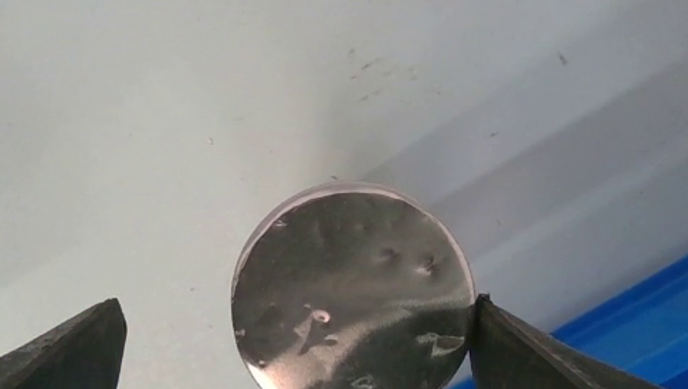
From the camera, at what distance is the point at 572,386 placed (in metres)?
0.09

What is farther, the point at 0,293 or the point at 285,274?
the point at 0,293

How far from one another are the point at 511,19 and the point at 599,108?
2.27 inches

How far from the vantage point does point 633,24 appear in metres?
0.30

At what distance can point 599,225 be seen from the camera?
29.1 cm

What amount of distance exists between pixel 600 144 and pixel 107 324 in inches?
9.51

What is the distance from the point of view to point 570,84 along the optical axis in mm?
294

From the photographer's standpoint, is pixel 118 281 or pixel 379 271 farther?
pixel 118 281

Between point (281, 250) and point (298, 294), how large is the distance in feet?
0.04

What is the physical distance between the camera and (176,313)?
11.24 inches

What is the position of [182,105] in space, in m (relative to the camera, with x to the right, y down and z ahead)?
(-0.077, -0.042, 0.290)

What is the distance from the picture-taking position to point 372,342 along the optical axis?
13.8 centimetres

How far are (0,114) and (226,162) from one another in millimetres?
113

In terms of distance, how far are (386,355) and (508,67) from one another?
19.4cm

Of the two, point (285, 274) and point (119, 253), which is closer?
point (285, 274)

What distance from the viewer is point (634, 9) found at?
0.971 ft

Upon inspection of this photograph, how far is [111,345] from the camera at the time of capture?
132 mm

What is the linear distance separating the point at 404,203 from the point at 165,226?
0.18 m

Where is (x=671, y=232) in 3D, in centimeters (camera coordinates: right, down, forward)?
(15.0, 1.8, 29.2)

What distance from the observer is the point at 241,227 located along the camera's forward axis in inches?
11.34

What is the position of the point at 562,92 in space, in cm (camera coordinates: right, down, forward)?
(10.0, -4.6, 29.4)
